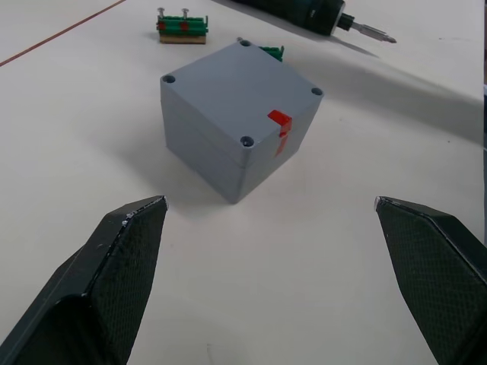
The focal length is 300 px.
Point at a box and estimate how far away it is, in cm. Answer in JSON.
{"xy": [239, 110], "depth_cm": 17.3}
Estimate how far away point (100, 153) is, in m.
0.213
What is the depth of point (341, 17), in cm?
32.1
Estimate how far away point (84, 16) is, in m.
0.294
